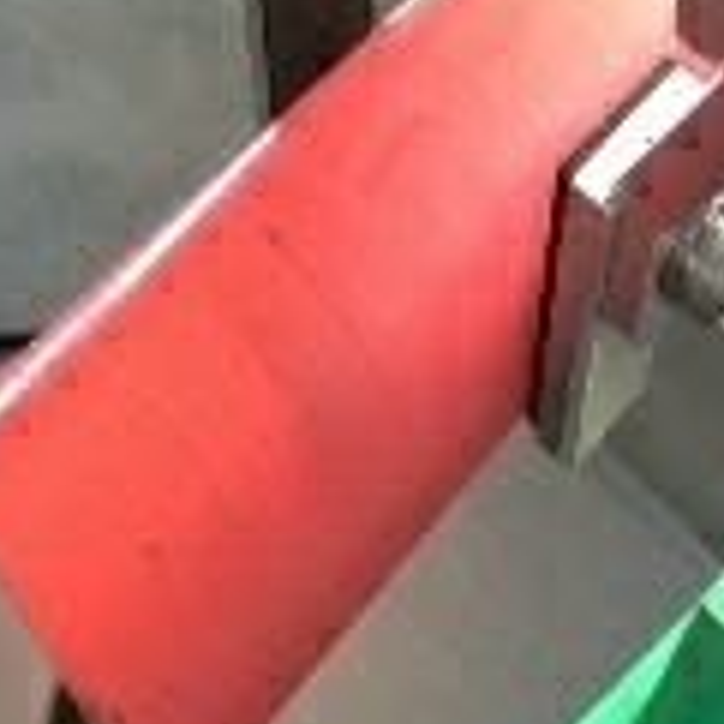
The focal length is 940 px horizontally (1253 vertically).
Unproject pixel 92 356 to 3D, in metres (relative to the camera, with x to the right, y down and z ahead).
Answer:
(-0.031, 0.000, 0.109)

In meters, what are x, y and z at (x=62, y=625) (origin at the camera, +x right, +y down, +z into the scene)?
(-0.031, 0.021, 0.097)

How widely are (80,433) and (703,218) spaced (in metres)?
0.074

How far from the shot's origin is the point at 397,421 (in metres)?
0.113

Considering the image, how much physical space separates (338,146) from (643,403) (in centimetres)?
49.7

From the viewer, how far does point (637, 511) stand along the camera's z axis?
1.803ft

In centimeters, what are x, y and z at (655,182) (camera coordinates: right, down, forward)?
(3.4, -1.6, 10.9)

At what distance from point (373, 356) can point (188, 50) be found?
0.429 meters

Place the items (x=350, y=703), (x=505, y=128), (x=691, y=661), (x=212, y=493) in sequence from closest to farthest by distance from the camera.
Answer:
(x=212, y=493), (x=505, y=128), (x=691, y=661), (x=350, y=703)

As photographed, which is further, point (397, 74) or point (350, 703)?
point (350, 703)

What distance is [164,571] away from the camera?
0.100 metres

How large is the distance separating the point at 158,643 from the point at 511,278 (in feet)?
0.181

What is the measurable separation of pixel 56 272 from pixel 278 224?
0.337 meters

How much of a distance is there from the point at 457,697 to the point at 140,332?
288mm

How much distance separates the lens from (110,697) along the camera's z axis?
9.8 centimetres

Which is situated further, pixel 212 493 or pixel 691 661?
pixel 691 661

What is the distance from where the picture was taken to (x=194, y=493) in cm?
10.2

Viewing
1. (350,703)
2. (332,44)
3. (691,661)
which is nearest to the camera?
(332,44)

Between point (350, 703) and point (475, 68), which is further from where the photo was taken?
point (350, 703)

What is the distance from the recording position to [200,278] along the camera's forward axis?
113mm

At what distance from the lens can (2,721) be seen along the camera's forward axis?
0.279 metres

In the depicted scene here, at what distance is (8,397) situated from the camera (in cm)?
10.8

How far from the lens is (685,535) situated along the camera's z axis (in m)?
0.555
